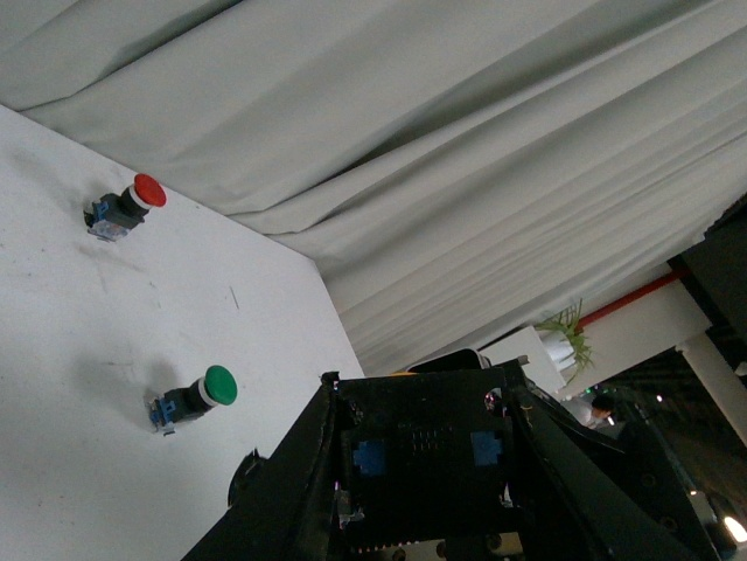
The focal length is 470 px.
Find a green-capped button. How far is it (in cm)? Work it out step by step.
Position in the image: (222, 388)
Endpoints: (211, 366), (230, 404)
Apparent span = sqrt((230 - 211)^2 + (404 - 366)^2) = 42 px
Physical span ≈ 3.8 cm
Depth = focal length * physical span / apparent span = 470 * 3.8 / 42 = 42.5 cm
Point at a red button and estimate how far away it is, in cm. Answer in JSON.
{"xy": [148, 189], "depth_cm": 46.4}
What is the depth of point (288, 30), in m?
0.470
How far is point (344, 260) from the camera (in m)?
1.064
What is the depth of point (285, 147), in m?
0.639
